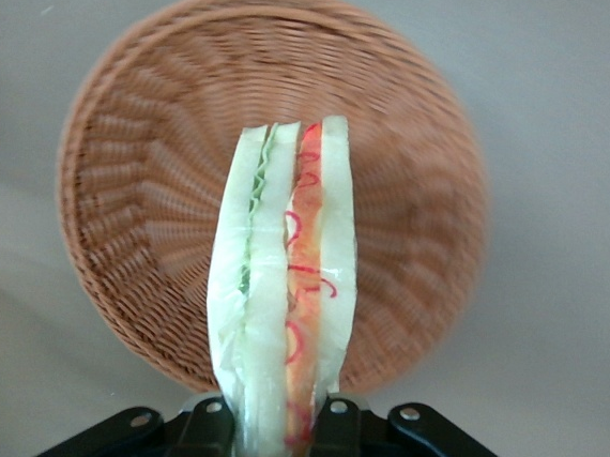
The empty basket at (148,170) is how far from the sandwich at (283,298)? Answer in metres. 0.245
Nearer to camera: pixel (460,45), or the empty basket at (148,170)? pixel (460,45)
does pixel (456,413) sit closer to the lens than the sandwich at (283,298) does No.
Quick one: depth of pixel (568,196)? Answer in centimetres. 29.6
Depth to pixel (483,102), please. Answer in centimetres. 28.8
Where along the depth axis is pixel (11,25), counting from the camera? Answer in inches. 12.9
